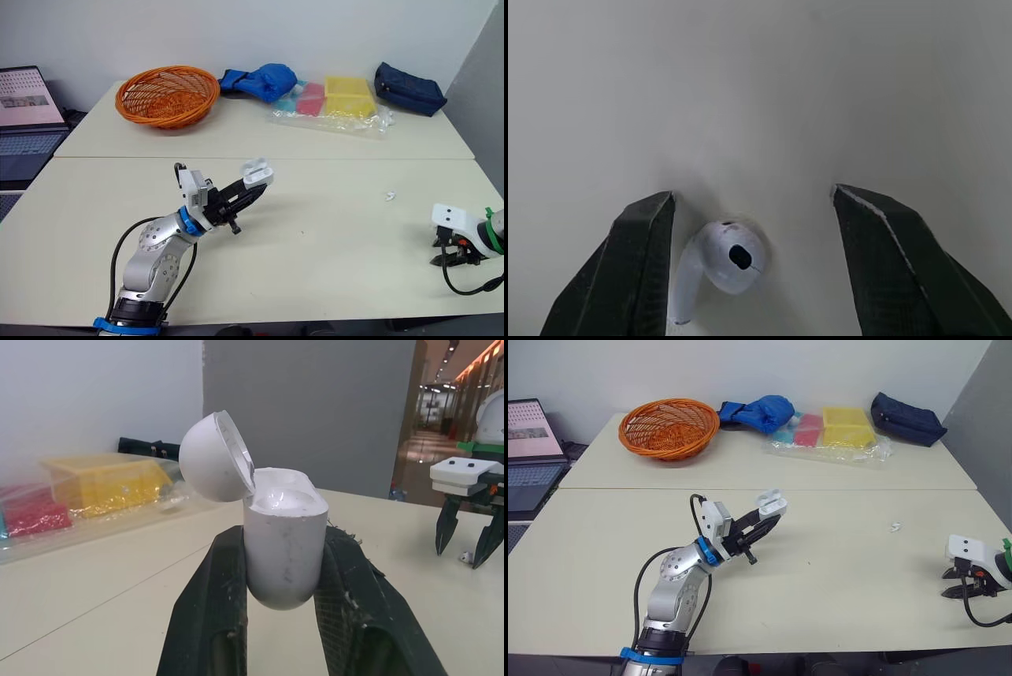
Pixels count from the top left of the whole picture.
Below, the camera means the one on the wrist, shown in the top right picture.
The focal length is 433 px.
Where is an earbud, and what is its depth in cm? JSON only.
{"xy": [724, 260], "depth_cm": 10.3}
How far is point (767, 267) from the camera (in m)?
0.10
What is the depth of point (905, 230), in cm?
7.2
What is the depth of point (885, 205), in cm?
8.3
